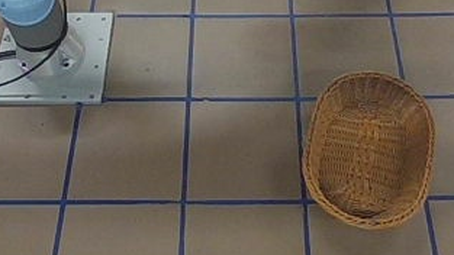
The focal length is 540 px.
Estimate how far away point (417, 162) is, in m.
1.04
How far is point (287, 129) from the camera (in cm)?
114.2
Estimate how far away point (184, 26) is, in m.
1.28
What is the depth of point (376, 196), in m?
1.05
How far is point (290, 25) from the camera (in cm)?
128.5
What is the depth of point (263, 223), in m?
1.04
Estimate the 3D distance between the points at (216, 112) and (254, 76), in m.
0.13
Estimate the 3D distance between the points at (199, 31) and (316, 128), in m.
0.39
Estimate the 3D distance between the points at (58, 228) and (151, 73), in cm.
39.6
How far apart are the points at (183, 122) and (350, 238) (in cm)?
41.9
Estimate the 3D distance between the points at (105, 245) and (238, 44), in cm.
54.4
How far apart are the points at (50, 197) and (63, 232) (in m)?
0.08
